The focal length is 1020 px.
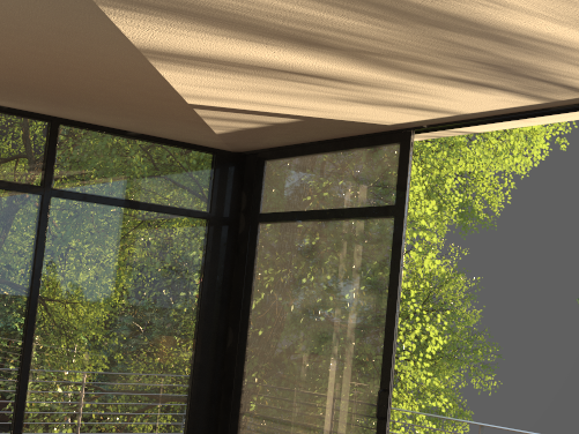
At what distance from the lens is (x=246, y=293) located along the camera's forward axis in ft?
23.3

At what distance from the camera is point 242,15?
2667mm

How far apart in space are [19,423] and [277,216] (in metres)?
2.05

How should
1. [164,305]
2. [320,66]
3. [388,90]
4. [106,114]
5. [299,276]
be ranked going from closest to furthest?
[320,66] → [388,90] → [106,114] → [299,276] → [164,305]

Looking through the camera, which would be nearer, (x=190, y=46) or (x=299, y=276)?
(x=190, y=46)

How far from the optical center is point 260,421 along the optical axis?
6.75 metres

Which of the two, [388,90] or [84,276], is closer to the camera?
[388,90]

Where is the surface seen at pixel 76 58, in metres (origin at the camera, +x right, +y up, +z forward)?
(-0.71, 0.54, 3.61)

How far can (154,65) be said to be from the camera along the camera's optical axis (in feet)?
11.3

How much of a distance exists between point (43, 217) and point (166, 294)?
98cm

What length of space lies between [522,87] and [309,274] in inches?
105

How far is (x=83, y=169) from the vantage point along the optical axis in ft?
22.2

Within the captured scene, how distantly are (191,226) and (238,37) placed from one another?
14.0ft

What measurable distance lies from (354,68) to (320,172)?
298cm

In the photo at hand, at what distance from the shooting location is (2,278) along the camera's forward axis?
648cm

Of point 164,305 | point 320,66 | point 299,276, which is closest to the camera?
point 320,66

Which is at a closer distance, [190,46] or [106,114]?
[190,46]

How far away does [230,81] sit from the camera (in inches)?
152

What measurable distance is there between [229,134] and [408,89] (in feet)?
6.67

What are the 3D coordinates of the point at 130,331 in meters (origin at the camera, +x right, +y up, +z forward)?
(-1.04, -0.76, 6.91)

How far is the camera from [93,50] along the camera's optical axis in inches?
131

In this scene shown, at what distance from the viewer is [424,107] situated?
484 centimetres

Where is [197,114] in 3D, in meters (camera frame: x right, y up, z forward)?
(-0.43, 0.49, 4.97)
